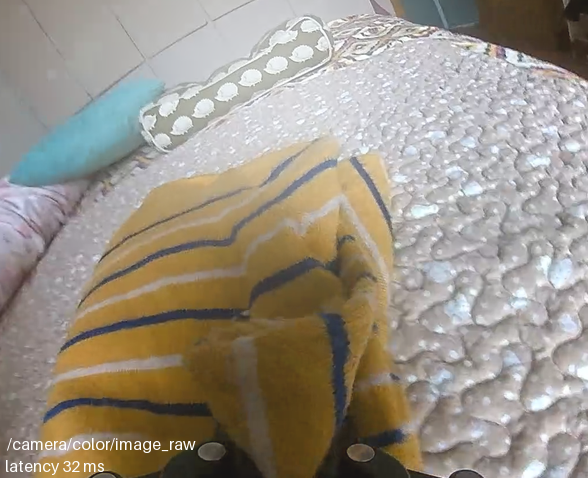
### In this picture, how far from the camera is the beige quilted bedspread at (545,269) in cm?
That's 14.2 centimeters.

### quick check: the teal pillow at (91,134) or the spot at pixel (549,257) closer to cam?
The closer one is the spot at pixel (549,257).

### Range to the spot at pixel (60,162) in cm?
Around 67.1 centimeters.

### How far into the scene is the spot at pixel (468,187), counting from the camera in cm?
About 20.9 centimeters from the camera.

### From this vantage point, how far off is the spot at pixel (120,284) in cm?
The depth is 17.9 centimeters.

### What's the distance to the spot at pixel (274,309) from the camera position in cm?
About 13.1 centimeters.

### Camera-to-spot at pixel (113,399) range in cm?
Looks like 12.1 centimeters.

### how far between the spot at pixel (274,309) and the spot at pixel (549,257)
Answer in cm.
I'd say 14.0 centimeters.

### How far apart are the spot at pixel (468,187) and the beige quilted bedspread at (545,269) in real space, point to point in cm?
Best guess: 8.3 centimeters.

